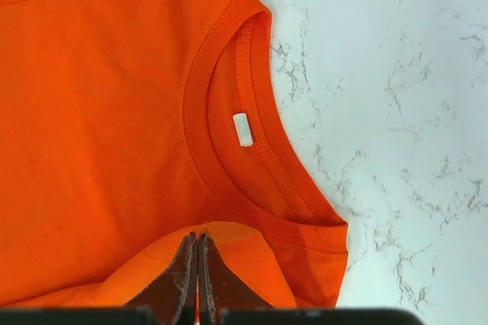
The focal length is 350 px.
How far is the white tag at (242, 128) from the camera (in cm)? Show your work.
Real span ≈ 2.7 cm
Edges: (239, 114), (247, 146)
Span in pixels = √((247 - 239)² + (146 - 114)²) = 33 px
Distance from the camera = focal length · real span / span in pixels = 350 · 2.7 / 33 = 28.6 cm
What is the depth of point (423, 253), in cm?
27.7
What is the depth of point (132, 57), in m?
0.288
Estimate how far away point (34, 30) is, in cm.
29.5
